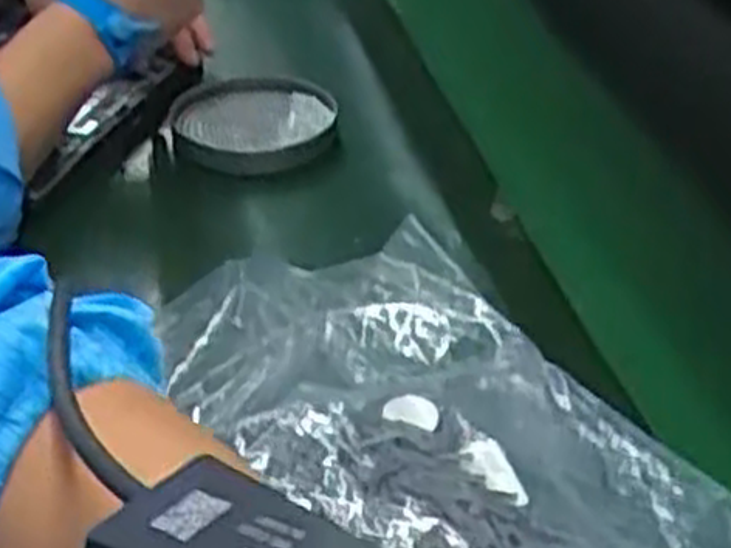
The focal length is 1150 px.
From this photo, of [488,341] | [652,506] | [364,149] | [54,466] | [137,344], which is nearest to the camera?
[54,466]

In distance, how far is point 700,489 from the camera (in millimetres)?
487

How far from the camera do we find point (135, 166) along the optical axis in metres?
0.743

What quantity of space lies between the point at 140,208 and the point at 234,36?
283 millimetres

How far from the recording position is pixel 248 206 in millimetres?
734

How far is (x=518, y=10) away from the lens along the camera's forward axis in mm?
930

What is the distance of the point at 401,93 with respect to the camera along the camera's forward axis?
0.899 meters

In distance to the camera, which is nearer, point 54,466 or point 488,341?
point 54,466

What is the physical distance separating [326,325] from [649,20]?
58.7 centimetres

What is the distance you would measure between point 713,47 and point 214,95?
430mm

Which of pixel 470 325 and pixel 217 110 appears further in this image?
pixel 217 110

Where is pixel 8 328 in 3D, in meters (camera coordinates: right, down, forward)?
(-0.084, 0.013, 0.265)

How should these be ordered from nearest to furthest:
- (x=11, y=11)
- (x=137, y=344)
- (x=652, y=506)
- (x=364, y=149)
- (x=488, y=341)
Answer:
(x=137, y=344) → (x=652, y=506) → (x=488, y=341) → (x=364, y=149) → (x=11, y=11)

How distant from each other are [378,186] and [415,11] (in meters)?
0.313

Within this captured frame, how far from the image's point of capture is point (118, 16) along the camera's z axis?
691mm

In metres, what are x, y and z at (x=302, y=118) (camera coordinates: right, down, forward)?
(-0.043, -0.106, 0.784)

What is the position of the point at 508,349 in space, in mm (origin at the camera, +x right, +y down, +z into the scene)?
(70, 37, 580)

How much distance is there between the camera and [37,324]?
273mm

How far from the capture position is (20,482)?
269mm

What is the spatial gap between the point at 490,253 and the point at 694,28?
410 mm

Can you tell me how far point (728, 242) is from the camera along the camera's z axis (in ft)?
3.074

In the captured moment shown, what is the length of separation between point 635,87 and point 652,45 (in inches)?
3.16

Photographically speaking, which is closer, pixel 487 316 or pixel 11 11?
pixel 487 316
